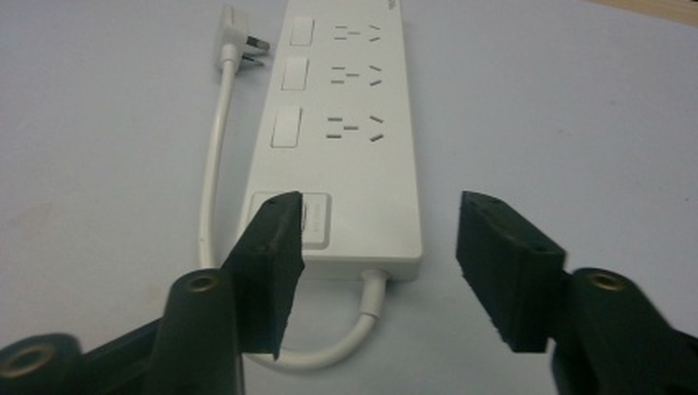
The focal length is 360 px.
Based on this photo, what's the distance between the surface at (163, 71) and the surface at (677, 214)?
34.0 centimetres
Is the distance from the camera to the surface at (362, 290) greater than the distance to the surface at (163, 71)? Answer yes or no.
no
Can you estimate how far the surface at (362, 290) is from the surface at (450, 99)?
15.0 centimetres
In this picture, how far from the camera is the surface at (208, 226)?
17.6 centimetres
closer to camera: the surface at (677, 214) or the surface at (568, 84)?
the surface at (677, 214)
